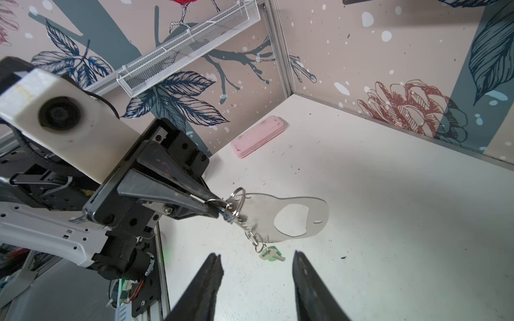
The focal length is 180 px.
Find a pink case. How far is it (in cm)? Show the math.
Location: (270, 127)
Edge pixels: (234, 151), (281, 120)
Size in the image = √((281 - 234)² + (151 - 120)²) = 56 px
True size ≈ 20.2 cm
Depth = focal length × true size / size in the image = 180 × 20.2 / 56 = 64.9 cm
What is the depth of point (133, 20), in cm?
50.8
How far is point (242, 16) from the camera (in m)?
0.58
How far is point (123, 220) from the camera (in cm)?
15.5
